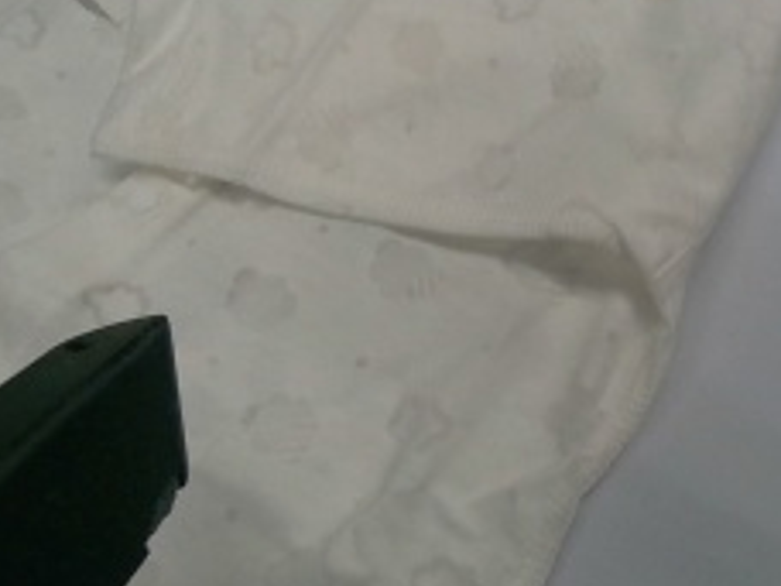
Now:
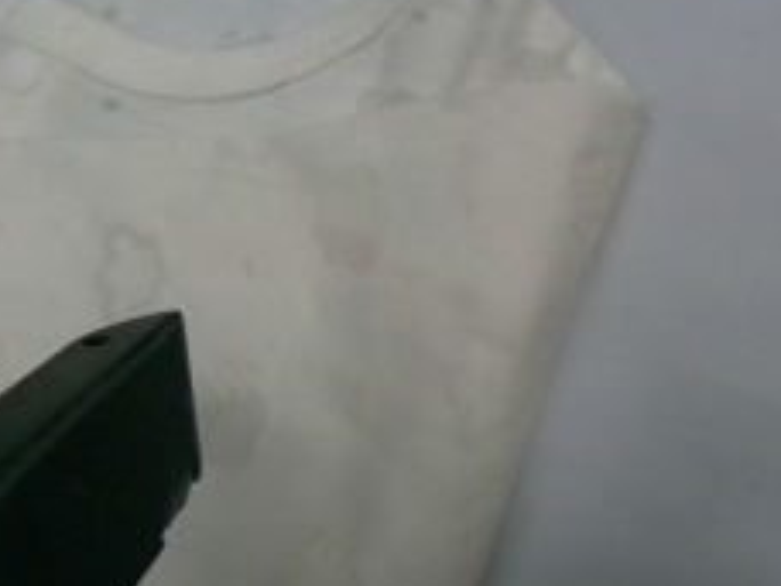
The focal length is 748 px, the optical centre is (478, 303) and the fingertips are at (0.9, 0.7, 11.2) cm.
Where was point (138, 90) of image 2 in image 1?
out of view
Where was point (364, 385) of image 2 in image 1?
[676, 52]
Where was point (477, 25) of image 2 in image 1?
out of view
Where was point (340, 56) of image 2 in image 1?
out of view
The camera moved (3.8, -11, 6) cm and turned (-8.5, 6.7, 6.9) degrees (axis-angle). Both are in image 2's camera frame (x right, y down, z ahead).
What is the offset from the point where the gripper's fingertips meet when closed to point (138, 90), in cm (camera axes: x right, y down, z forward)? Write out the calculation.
Match in image 1: out of view, so can't triangulate
Estimated depth ≈ 14.5 cm
Right of the camera = (x - centre x) * depth / focal length = (138 - 478) * 14.5 / 748 = -6.6 cm
Down from the camera = (y - centre y) * depth / focal length = (90 - 303) * 14.5 / 748 = -4.1 cm
Offset = (right, down, depth) - fingertips = (-6.6, -4.1, 14.5) - (0.9, 0.7, 11.2) = (-7.5, -4.8, 3.3) cm
Between the fingers? no
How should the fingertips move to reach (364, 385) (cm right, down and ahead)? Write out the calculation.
Match in image 1: (676, 52)
Lens distortion: small
With the camera's turn undone = (676, 52) rotated by (8.5, -6.7, -6.9) degrees = (555, -90)
Disparity in y = -90 - 385 = -475 px
Pixels from centre = -90 - 303 = -393 px
Depth = (focal length * move down - pixels from centre * move ahead) / disparity = (748 * (-11) - (-393) * 6) / (-475) = (-8228 - (-2358)) / (-475) = -5870 / (-475) = 12.4 cm
Right of the camera = (x - centre x) * depth / focal length = (364 - 478) * 12.4 / 748 = -1.9 cm
Down from the camera = (y - centre y) * depth / focal length = (385 - 303) * 12.4 / 748 = 1.4 cm
Offset = (right, down, depth) - fingertips = (-1.9, 1.4, 12.4) - (0.9, 0.7, 11.2) = (-2.8, 0.7, 1.2) cm
Between the fingers? maybe
